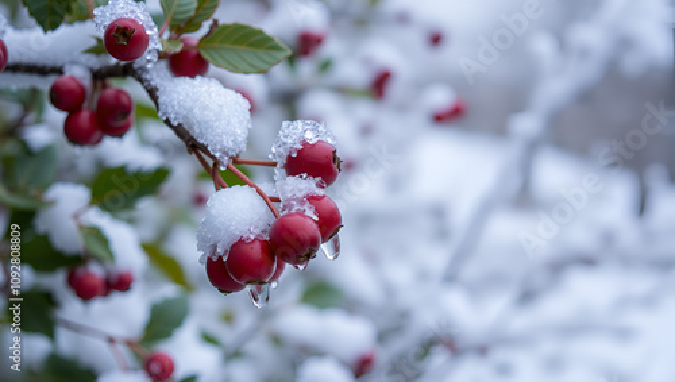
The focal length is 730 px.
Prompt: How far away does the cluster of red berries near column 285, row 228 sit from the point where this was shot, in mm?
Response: Its depth is about 124 mm.

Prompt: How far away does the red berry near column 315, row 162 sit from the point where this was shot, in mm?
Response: Its depth is about 134 mm.

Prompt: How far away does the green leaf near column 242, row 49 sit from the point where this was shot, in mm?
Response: Its depth is about 156 mm.

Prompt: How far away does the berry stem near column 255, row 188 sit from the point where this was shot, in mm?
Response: Its depth is about 131 mm.

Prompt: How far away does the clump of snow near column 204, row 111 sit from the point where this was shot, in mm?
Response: Its depth is about 141 mm.

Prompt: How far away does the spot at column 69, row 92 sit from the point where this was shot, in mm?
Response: Its depth is about 159 mm.

